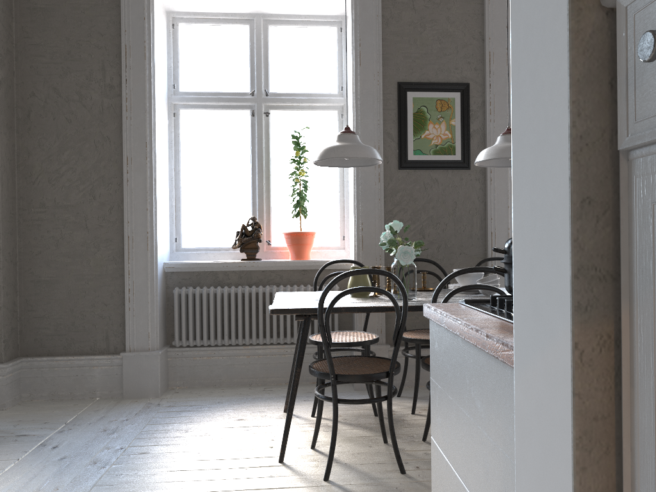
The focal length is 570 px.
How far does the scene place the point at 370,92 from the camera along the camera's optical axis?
13.0 feet

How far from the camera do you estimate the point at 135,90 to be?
3.82m

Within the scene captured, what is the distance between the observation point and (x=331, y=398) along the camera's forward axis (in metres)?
2.52

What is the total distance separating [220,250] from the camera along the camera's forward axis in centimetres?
429

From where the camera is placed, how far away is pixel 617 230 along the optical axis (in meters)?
0.62

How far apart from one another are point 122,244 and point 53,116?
964 mm

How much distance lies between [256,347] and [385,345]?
94 centimetres

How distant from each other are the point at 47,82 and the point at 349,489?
10.7ft

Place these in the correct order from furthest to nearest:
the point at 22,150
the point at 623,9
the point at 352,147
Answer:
the point at 22,150, the point at 352,147, the point at 623,9

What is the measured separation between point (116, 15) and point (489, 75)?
2606 millimetres

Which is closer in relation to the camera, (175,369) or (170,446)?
(170,446)

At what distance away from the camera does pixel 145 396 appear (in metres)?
3.81

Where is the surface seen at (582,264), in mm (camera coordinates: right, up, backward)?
(249, -21, -616)

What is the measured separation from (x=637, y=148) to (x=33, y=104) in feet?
13.5

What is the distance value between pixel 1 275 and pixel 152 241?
92 centimetres

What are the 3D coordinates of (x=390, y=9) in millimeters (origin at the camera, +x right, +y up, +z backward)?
(268, 1671, -4005)

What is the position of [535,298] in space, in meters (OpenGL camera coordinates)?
(0.23, -0.07, -0.71)

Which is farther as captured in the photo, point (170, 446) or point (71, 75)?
point (71, 75)

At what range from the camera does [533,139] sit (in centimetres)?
71

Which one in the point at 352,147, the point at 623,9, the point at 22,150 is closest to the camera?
the point at 623,9

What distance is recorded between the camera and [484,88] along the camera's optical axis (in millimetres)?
4068

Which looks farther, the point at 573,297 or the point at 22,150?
the point at 22,150

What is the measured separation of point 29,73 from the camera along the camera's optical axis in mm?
3786
